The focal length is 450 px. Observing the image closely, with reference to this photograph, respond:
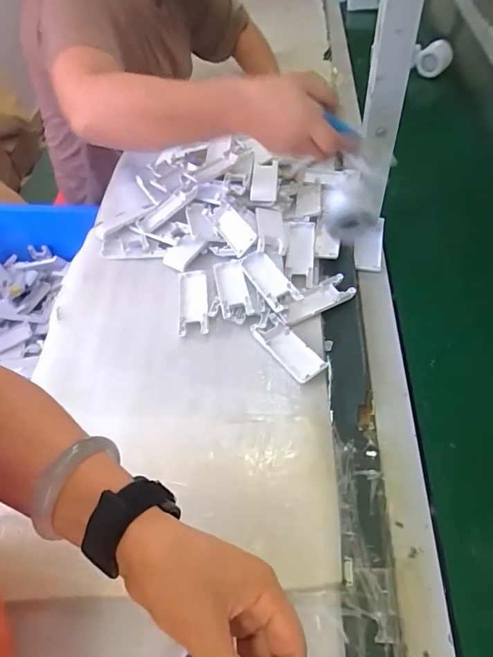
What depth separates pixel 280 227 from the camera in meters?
0.671

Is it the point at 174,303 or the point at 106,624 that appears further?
the point at 174,303

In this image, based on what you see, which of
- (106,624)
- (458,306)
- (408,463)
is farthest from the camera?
(458,306)

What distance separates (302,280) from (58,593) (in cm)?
45.3

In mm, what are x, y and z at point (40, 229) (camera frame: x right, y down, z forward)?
(-414, -198, 899)

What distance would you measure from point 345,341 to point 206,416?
195 millimetres

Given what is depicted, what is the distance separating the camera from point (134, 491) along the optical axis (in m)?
0.284

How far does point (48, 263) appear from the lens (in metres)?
0.937

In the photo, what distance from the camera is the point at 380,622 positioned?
1.244ft

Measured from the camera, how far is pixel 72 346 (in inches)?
22.68

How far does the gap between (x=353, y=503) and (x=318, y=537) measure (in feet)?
0.170

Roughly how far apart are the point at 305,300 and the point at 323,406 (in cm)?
16.5

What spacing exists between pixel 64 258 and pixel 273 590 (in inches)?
33.34

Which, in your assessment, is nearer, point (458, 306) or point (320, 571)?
point (320, 571)

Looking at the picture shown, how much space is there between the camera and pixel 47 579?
402mm

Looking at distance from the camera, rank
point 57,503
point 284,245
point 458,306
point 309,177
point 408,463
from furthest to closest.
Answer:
point 309,177 → point 458,306 → point 284,245 → point 408,463 → point 57,503

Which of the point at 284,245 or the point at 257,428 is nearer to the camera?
the point at 257,428

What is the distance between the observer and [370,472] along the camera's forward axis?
17.99 inches

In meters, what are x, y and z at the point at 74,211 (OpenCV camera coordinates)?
(-0.333, -0.227, 0.867)

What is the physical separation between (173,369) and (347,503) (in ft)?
0.816

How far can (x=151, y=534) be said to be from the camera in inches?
10.38

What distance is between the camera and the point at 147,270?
0.648m

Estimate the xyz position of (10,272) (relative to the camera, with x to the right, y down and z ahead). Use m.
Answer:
(-0.492, -0.117, 0.931)
